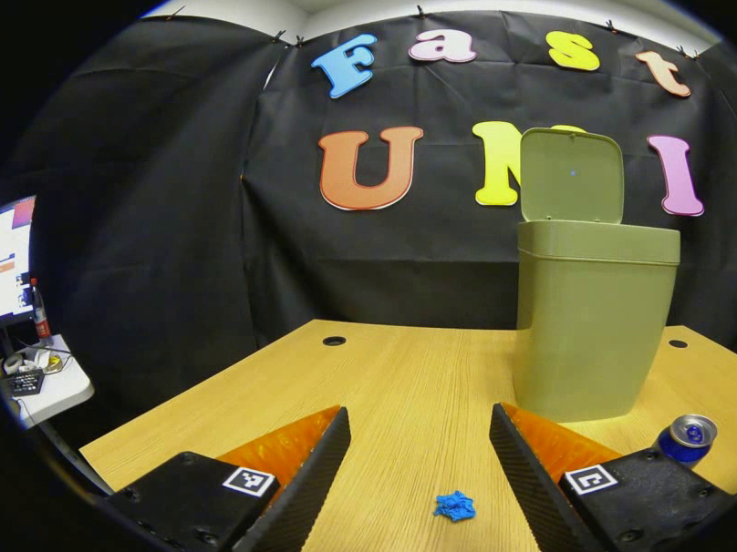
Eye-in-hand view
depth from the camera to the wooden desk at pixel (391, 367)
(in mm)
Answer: 485 millimeters
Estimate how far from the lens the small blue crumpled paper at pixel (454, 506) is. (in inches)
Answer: 6.6 inches
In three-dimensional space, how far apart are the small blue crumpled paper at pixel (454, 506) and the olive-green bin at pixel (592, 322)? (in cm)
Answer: 24.7 centimeters
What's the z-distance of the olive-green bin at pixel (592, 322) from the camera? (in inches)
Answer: 9.1 inches
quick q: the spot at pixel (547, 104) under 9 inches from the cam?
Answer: no
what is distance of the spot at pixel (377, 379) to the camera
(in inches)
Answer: 17.5 inches
